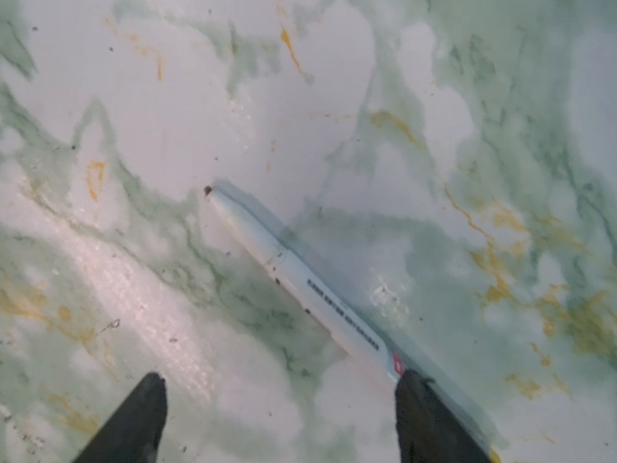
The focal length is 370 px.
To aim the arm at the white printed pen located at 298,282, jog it 0.3 inches right and 0.2 inches up.
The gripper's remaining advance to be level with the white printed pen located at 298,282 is 1.3 inches.
